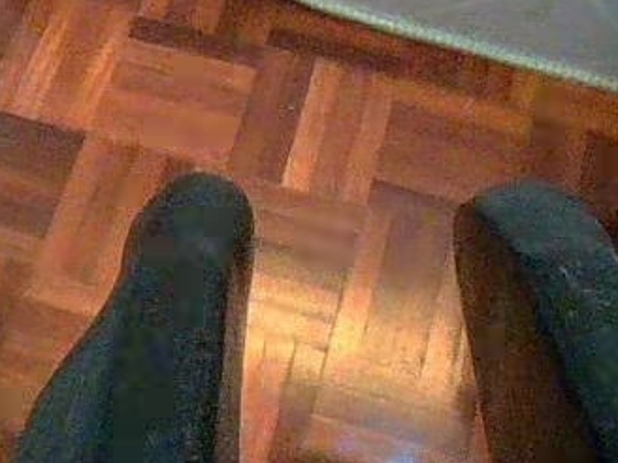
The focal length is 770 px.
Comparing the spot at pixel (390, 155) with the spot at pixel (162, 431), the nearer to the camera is the spot at pixel (162, 431).
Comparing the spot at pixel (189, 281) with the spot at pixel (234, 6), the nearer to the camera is the spot at pixel (189, 281).
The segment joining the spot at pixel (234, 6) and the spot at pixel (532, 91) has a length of 28.1cm.
